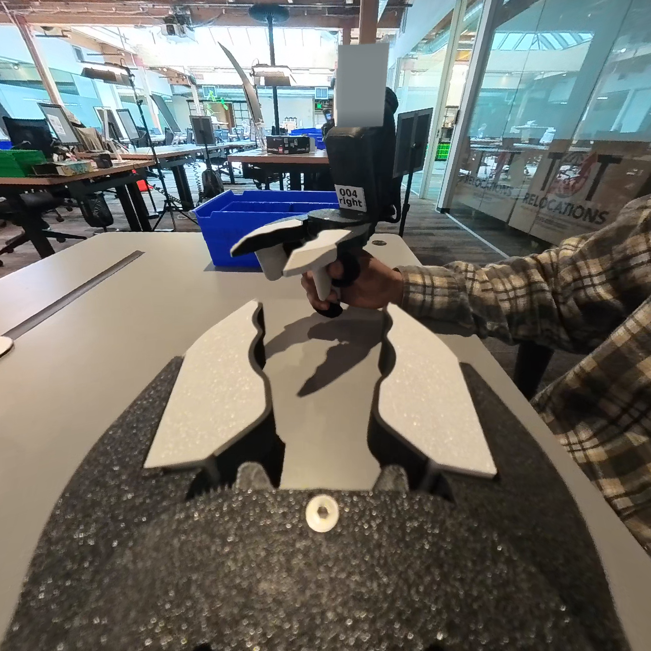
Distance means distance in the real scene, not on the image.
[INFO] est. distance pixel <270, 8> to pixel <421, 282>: 3.69 meters
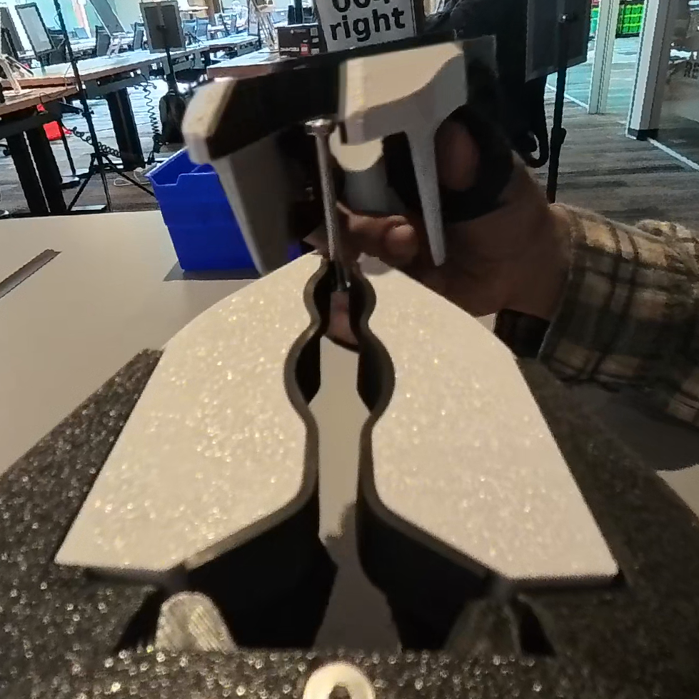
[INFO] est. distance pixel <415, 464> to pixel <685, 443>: 0.30 meters
